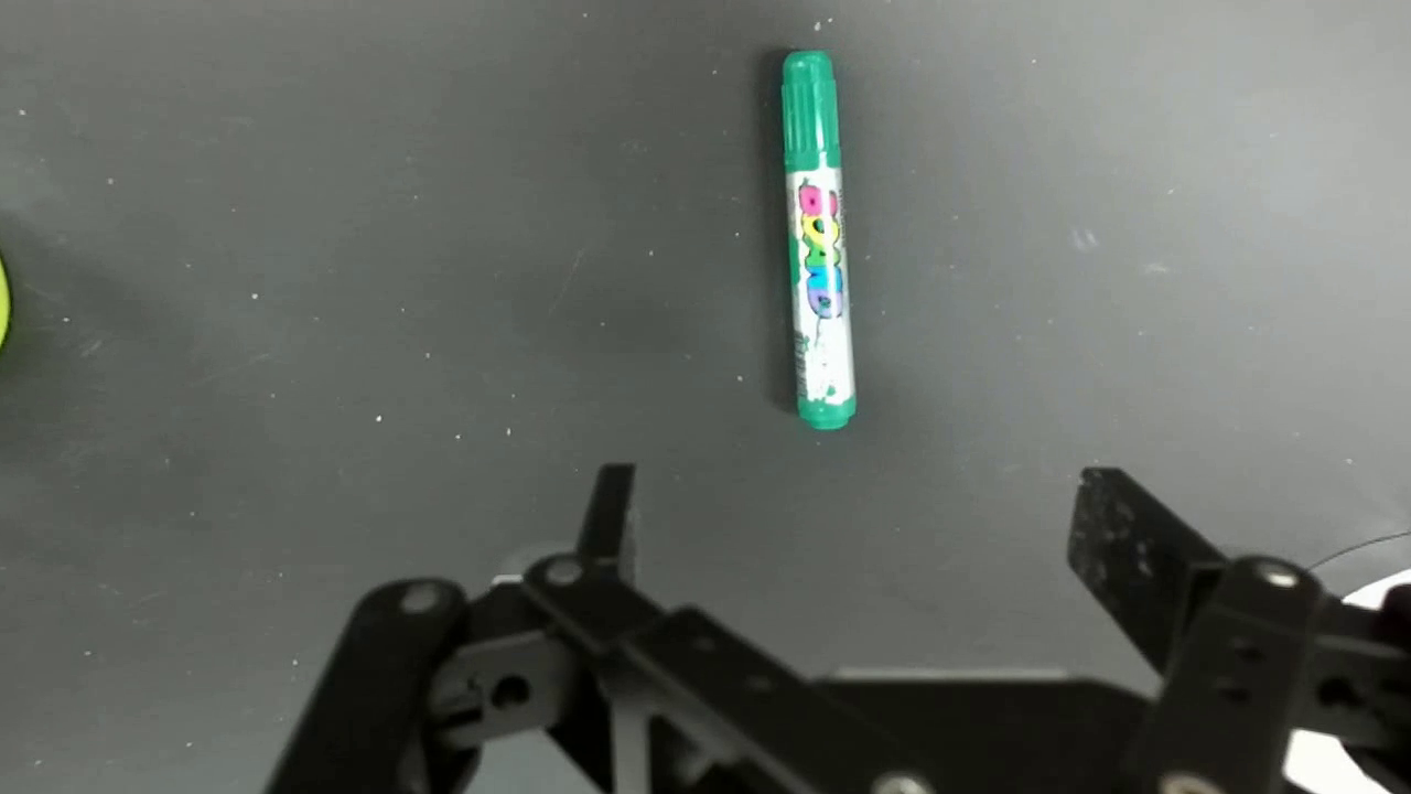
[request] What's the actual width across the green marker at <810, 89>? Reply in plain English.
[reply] About 1.7 centimetres.
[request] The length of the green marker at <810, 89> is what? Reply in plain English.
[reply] It measures roughly 11.8 centimetres.
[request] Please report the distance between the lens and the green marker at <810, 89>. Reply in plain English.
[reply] The green marker at <810, 89> sits about 23.8 centimetres away.
